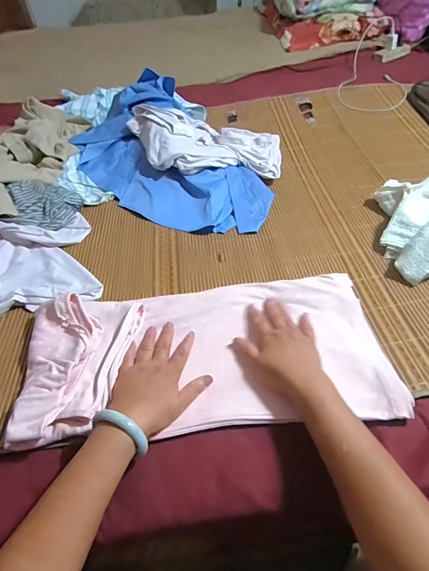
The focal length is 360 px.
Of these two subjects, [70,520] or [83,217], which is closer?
[70,520]

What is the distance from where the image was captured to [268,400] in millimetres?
467

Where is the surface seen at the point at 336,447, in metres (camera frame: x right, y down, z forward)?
(0.132, 0.175, 0.384)

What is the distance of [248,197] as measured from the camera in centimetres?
77.7

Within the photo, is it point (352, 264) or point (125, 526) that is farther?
point (352, 264)

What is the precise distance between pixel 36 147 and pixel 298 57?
112.5 centimetres

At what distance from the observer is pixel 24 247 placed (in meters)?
0.70

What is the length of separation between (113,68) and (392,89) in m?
1.14

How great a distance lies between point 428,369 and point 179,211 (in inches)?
21.45

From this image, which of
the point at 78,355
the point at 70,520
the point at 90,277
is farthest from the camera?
the point at 90,277

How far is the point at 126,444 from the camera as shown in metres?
0.40

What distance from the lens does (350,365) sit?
509 mm

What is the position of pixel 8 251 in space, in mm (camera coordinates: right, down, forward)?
(-402, -67, 693)

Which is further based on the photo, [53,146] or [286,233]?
[53,146]

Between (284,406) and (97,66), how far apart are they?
5.516 feet

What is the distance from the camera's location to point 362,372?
49.7 centimetres

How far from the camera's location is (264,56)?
1512mm

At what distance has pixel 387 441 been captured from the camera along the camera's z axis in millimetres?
452

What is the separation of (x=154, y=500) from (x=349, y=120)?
1056mm

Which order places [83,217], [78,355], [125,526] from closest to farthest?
1. [125,526]
2. [78,355]
3. [83,217]

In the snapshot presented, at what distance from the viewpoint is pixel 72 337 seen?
54.2cm

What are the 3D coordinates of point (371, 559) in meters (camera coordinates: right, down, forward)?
(0.144, 0.253, 0.328)

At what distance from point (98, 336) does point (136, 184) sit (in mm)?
443
